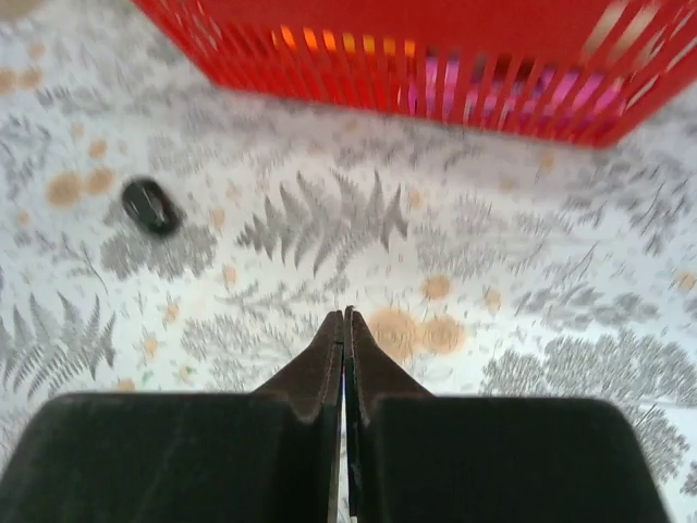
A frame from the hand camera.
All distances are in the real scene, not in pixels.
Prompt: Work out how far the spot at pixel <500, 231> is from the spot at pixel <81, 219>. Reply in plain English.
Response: In the real scene, the spot at pixel <500, 231> and the spot at pixel <81, 219> are separated by 403mm, point to point.

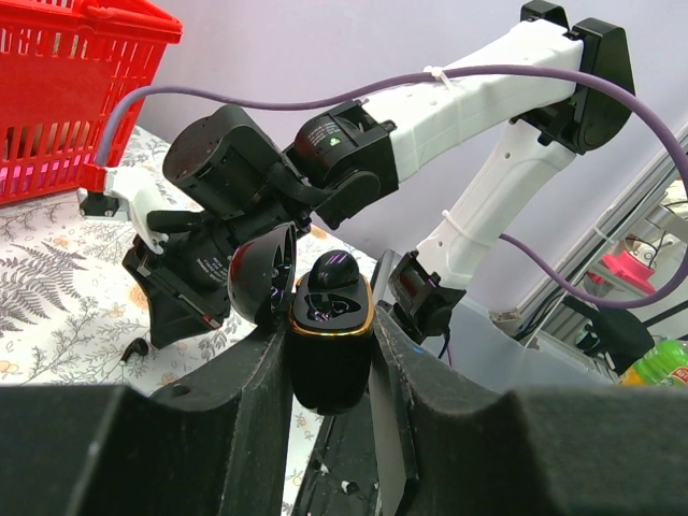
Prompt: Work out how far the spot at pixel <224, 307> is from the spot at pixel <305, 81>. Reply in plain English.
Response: In the real scene, the spot at pixel <224, 307> and the spot at pixel <305, 81> are separated by 512mm, point to point.

